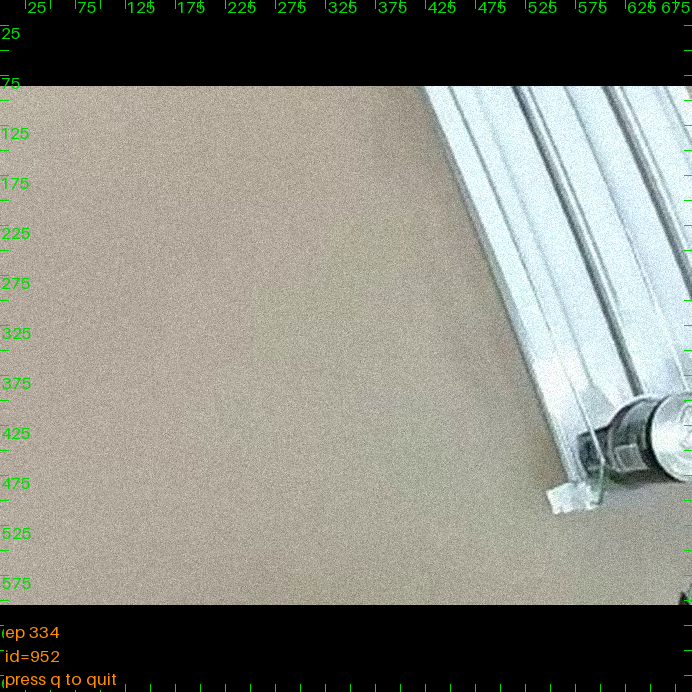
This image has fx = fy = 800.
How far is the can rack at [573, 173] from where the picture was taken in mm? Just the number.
576
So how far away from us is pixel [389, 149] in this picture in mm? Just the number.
572
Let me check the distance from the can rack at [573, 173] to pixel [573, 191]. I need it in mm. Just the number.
15
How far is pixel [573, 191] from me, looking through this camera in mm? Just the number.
573
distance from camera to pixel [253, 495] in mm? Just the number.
521
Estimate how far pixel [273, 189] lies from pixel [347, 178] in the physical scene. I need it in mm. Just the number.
53
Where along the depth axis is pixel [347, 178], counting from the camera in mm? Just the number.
565
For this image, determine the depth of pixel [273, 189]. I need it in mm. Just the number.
559
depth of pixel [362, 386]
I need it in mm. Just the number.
540
